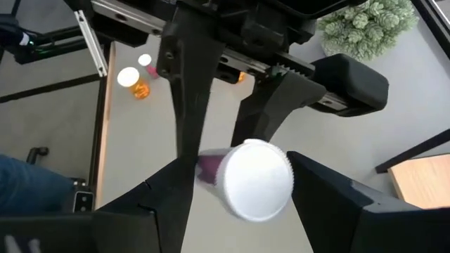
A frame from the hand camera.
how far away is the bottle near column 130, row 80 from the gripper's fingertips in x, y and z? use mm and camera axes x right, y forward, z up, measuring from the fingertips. (-200, 363, 111)
